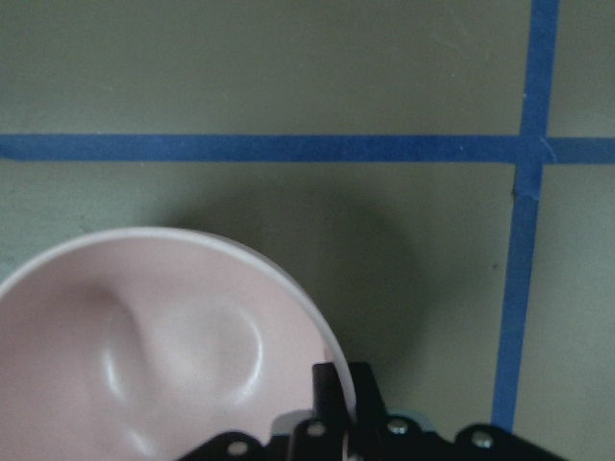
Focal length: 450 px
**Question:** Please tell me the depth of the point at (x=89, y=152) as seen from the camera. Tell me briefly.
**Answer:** It's about 16.5 cm away.

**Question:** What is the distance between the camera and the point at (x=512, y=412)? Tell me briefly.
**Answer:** Estimated at 18.4 cm.

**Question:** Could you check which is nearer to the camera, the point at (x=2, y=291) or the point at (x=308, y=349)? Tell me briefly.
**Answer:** The point at (x=2, y=291) is closest.

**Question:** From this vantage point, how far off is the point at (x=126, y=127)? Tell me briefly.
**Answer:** 16.4 cm, roughly.

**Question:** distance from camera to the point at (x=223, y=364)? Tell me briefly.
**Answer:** 17.6 cm.

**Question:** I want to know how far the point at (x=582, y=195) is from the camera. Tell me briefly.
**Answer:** Close to 16.7 cm.

